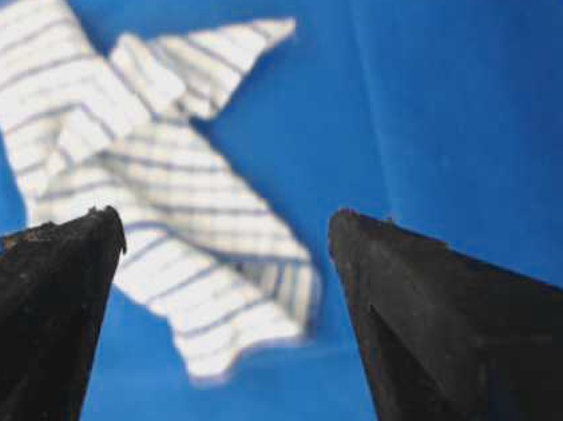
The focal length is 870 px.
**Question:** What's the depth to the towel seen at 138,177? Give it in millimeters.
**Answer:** about 503 mm

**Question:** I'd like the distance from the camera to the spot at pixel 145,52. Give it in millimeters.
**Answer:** about 494 mm

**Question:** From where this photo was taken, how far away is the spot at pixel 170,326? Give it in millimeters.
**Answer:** about 502 mm

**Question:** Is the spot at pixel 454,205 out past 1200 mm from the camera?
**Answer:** no

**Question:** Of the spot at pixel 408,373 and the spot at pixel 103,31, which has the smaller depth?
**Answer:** the spot at pixel 408,373

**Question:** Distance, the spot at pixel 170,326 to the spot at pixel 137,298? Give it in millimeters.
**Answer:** about 26 mm

